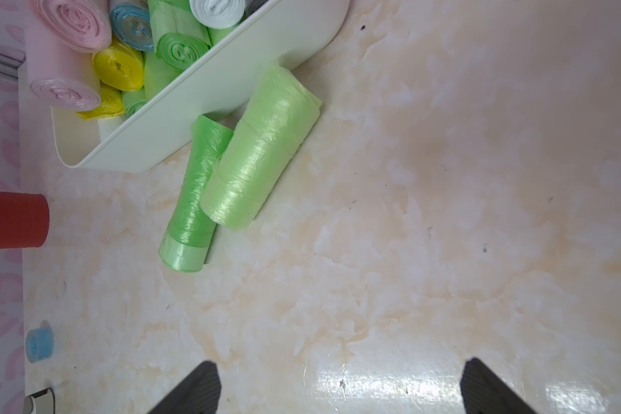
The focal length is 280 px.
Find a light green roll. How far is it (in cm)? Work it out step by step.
Location: (276, 122)
Endpoints: (225, 225), (297, 80)
Apparent size = sqrt((297 - 225)**2 + (225 - 80)**2) = 162 px
Real size ~ 13.2 cm
Depth = focal length * real size / apparent size = 280 * 13.2 / 162 = 22.8 cm
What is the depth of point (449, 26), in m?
0.211
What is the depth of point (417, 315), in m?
0.215
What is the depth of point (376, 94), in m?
0.235
